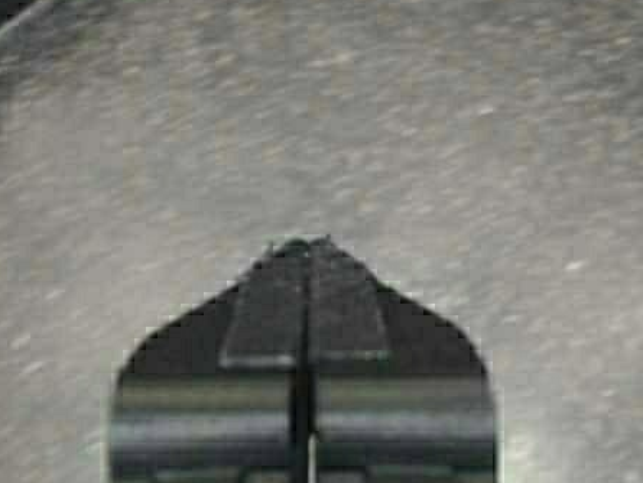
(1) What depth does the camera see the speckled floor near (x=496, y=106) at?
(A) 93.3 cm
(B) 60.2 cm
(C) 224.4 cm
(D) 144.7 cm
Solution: (D) 144.7 cm
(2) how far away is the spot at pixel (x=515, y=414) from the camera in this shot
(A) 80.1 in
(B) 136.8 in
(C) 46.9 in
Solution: (C) 46.9 in
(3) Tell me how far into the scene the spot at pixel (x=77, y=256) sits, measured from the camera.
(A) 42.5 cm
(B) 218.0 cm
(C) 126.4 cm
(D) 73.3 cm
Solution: (C) 126.4 cm
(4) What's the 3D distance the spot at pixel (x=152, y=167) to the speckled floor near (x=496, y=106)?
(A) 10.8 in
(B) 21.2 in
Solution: (B) 21.2 in
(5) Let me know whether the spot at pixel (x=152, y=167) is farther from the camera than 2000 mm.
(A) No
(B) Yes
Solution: (A) No
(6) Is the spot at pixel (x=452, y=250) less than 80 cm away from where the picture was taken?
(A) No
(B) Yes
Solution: (A) No
